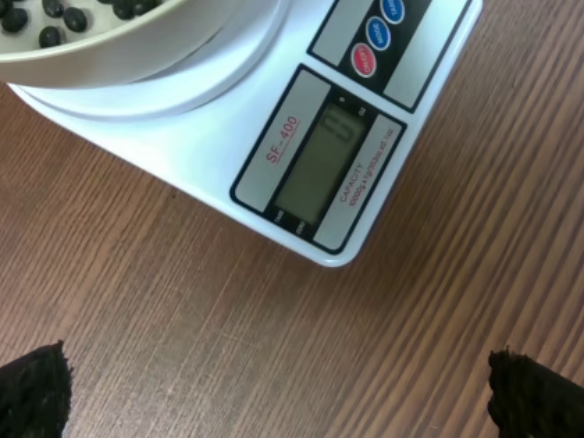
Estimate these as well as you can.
Input: How far is the spot at (415,14) from where the picture was taken, in millimeters? A rough figure will do.
Output: 205
Input: What depth does the camera see the spot at (92,301) at, in millimeters? A rough figure will do.
Output: 212
Input: Report the point-to-point distance between the spot at (92,301) and the spot at (321,359). (in millimeters) A rough figure will do.
Output: 112
Input: So how far away from us is the spot at (187,288) in this picture, in millimeters? A rough figure will do.
Output: 213
Input: How much distance separates the camera from the spot at (573,390), in millimeters? A rough figure will do.
Output: 76
Input: Roughly how far is the spot at (577,253) from the spot at (573,390) in the actual scene, in millimeters? A rough figure will do.
Output: 168
Input: What's the depth to the spot at (321,359), in millimeters? A rough figure will do.
Output: 212
Input: What's the camera's distance to the spot at (75,307), in millimeters? A rough figure will do.
Output: 212
